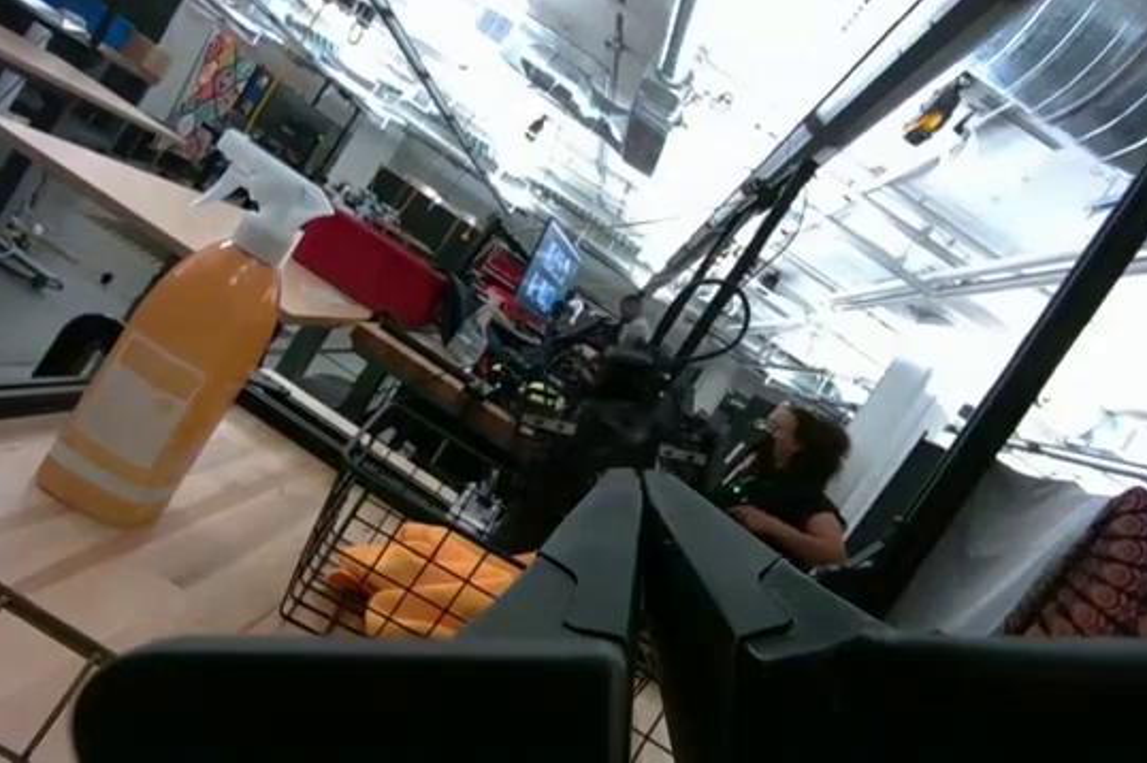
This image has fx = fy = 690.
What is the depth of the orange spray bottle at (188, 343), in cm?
45.0
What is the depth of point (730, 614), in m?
0.064
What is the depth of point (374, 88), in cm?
501.7
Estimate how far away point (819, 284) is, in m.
4.858
